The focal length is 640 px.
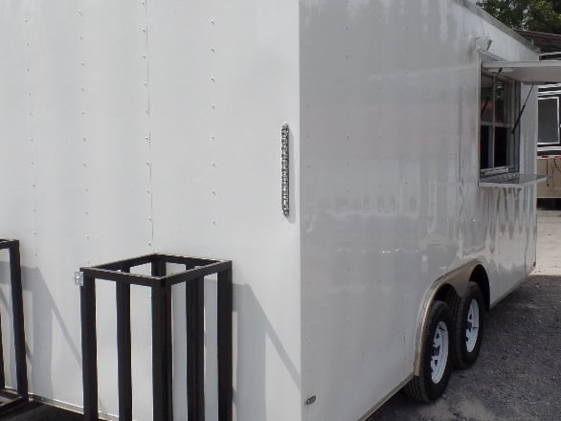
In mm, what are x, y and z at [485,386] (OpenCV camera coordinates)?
(1512, 1291, 4803)

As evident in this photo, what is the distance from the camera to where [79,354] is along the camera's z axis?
3.51 metres

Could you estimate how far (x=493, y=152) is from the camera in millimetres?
5837

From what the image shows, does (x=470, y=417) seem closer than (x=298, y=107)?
No

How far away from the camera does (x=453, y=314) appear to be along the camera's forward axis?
469 cm

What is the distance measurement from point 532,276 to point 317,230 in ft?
21.6

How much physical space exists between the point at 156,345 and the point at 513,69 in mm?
4113

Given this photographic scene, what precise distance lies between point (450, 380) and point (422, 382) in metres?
0.82

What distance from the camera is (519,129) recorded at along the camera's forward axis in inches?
259

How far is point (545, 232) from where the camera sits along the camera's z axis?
1302cm

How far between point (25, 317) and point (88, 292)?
1.00m

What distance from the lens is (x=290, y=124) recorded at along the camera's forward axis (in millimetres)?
2785

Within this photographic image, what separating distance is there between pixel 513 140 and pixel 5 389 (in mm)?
5100

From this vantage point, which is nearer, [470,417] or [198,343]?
[198,343]

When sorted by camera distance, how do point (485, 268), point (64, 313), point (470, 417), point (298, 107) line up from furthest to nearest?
point (485, 268), point (470, 417), point (64, 313), point (298, 107)

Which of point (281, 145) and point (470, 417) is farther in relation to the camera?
point (470, 417)

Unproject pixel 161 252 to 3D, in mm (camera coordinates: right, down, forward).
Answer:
(-596, 207, 3224)

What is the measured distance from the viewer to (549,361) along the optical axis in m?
5.36

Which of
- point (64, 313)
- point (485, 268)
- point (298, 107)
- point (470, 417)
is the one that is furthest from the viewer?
point (485, 268)

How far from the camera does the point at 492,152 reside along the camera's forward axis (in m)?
5.80

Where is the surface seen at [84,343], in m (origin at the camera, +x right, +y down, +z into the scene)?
(-0.89, 0.60, 2.95)

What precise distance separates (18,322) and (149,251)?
1.01 metres

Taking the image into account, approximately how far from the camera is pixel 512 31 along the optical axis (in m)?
6.60
